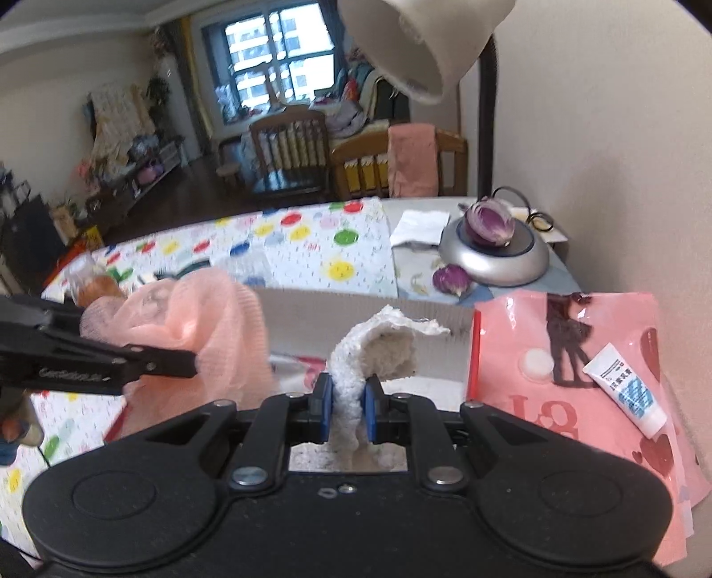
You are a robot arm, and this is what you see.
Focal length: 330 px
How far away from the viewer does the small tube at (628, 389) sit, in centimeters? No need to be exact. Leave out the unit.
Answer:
24
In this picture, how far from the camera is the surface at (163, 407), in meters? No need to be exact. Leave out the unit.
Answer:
0.17
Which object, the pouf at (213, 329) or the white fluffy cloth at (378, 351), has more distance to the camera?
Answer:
pouf
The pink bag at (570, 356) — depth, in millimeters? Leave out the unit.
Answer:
306
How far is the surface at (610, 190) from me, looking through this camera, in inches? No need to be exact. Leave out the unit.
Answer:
13
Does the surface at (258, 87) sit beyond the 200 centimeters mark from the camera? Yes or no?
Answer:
Yes
